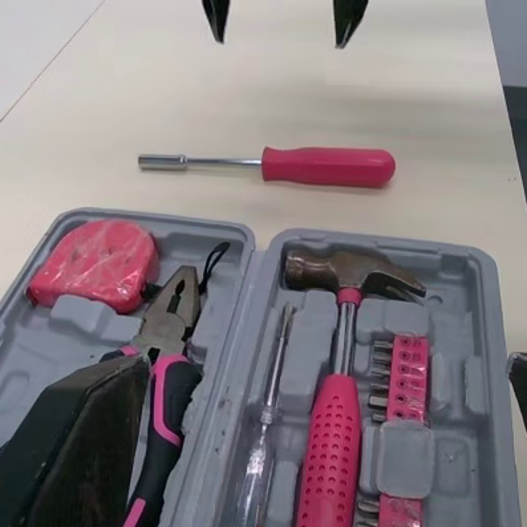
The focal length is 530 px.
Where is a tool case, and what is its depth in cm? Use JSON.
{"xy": [1, 352], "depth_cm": 25.2}
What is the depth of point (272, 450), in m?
0.220
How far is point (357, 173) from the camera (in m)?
0.332
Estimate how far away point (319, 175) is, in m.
0.338
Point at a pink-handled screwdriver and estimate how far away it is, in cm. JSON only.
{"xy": [320, 166], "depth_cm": 33.4}
